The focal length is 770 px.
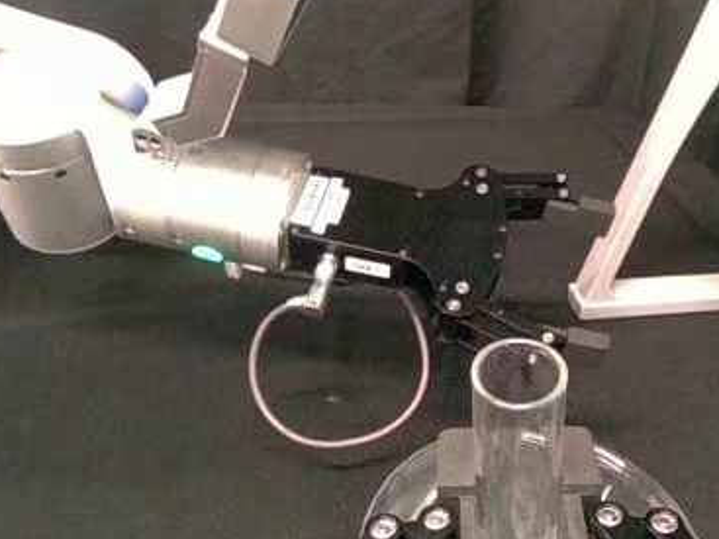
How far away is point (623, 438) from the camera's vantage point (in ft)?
1.377

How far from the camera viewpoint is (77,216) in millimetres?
373

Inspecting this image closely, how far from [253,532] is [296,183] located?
0.520ft

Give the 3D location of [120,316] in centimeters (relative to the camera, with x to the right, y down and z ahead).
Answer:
(-14.3, 2.7, 49.3)

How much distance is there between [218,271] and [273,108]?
0.303m

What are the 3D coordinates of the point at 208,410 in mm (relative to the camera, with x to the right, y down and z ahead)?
(-78, 73, 428)

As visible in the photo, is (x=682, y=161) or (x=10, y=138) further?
(x=682, y=161)

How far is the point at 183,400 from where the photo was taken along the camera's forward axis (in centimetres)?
43.3

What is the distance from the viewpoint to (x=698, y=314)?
1.660ft

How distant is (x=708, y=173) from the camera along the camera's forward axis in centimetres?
68.2

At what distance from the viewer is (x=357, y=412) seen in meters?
0.426

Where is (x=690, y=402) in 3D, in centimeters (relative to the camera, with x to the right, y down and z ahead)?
(19.4, 7.9, 44.0)

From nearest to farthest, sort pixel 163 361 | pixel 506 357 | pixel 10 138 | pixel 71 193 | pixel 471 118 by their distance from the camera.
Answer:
1. pixel 506 357
2. pixel 10 138
3. pixel 71 193
4. pixel 163 361
5. pixel 471 118

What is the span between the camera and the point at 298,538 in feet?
1.192

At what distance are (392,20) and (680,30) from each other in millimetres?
299

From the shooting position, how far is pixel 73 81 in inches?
13.91

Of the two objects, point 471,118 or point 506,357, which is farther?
point 471,118

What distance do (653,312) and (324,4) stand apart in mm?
443

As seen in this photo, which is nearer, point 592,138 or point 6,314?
point 6,314

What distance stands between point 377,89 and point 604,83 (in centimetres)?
24.3

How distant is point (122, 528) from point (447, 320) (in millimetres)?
174

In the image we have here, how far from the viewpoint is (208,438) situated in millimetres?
412

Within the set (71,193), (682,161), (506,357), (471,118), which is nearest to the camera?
(506,357)
